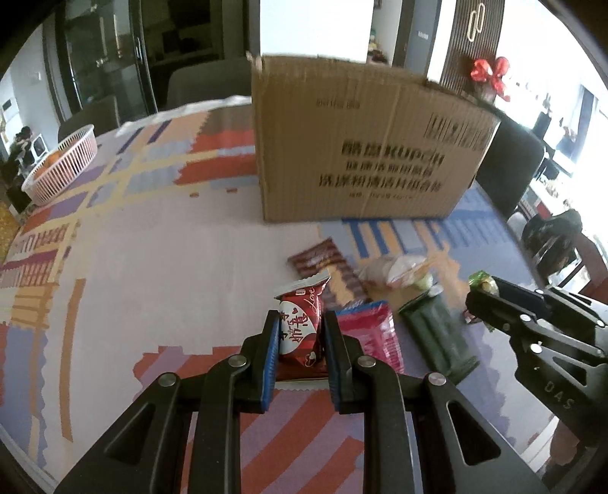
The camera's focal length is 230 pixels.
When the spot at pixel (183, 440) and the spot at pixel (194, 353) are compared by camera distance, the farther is the spot at pixel (194, 353).
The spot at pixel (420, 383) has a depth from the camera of 65 millimeters.
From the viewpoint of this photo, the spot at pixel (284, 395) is 148 millimeters away.
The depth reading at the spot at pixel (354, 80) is 120 millimeters.
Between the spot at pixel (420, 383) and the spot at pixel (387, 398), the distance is 20 millimeters.
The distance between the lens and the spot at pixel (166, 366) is 152 millimeters.
